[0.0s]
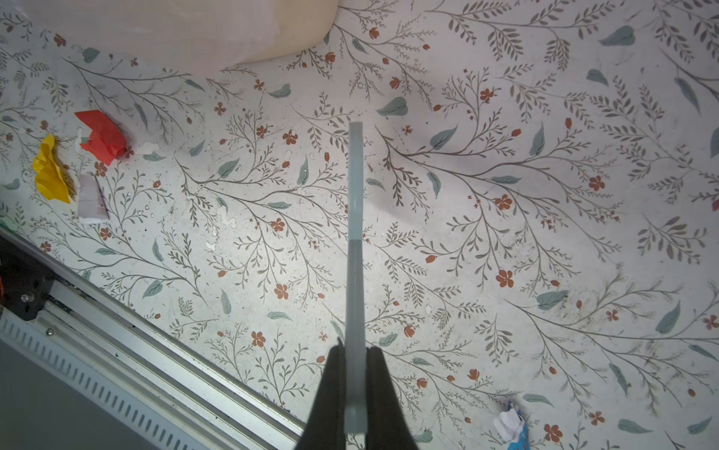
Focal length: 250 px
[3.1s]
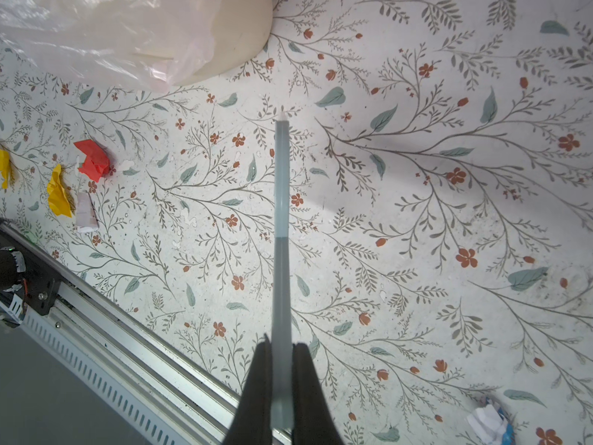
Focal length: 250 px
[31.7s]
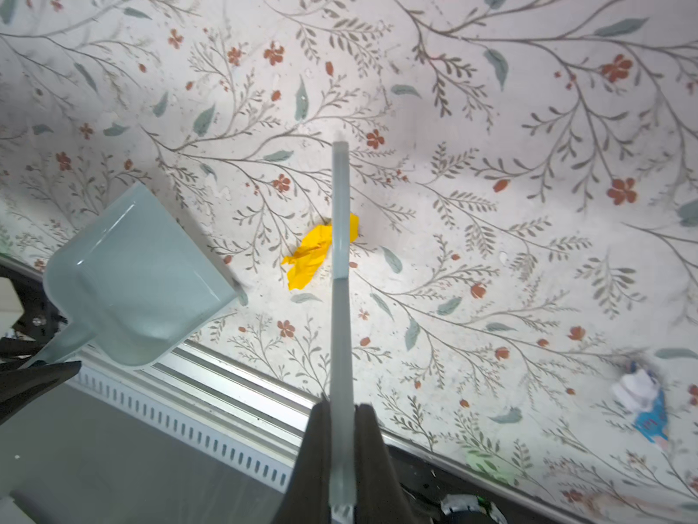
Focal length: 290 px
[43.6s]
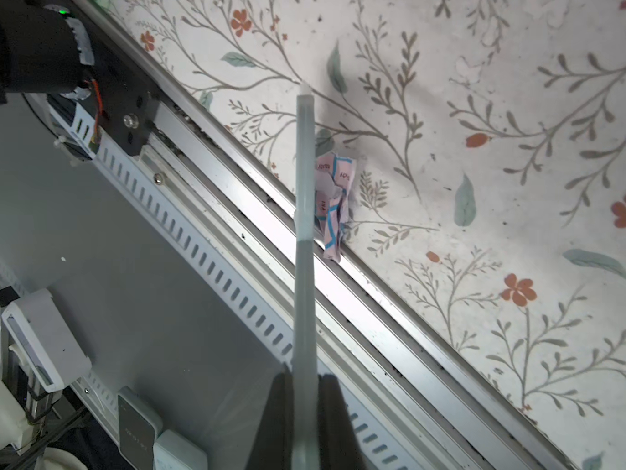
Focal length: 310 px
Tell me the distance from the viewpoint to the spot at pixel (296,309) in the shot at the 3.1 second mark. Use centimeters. about 29.4cm
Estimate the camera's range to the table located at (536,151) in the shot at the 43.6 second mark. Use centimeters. about 15.8cm
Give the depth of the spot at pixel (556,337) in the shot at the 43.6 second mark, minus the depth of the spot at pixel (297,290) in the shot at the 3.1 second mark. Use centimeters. -11.0cm
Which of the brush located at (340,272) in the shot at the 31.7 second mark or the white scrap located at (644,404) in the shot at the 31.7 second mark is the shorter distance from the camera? the brush
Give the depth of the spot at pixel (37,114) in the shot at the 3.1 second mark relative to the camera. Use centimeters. about 39.8cm
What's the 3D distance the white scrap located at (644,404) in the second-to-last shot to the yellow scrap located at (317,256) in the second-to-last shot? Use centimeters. about 27.0cm
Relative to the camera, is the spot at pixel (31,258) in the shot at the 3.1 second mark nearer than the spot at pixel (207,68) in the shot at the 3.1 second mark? no
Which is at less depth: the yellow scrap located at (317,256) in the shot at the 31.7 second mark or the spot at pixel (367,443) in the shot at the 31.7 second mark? the spot at pixel (367,443) in the shot at the 31.7 second mark
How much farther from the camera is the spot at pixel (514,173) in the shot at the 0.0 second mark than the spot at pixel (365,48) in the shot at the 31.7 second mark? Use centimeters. 4.4cm
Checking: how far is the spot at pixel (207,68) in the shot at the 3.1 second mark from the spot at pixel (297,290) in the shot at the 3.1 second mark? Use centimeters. about 26.1cm
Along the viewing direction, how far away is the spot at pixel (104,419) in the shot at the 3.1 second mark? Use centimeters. about 36.5cm
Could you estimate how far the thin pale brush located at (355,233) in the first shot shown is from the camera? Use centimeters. about 13.4cm
